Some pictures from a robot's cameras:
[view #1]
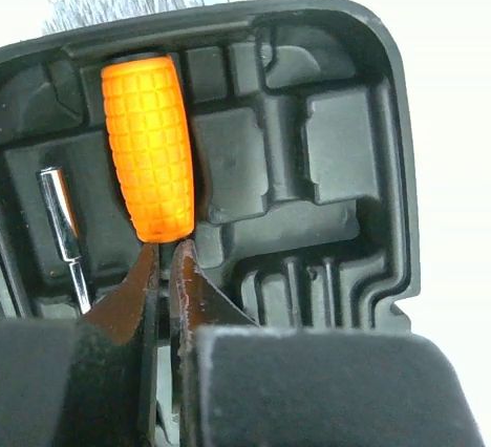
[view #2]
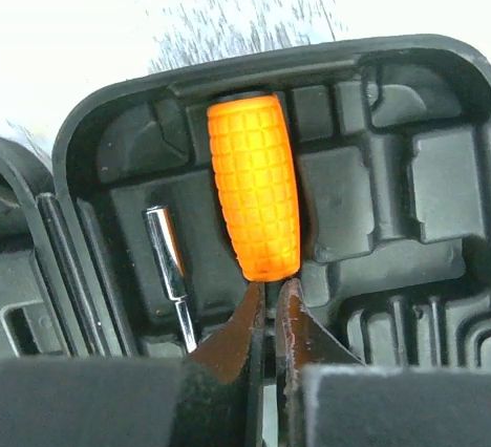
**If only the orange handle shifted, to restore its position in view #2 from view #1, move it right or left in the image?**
right

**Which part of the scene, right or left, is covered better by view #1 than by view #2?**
right

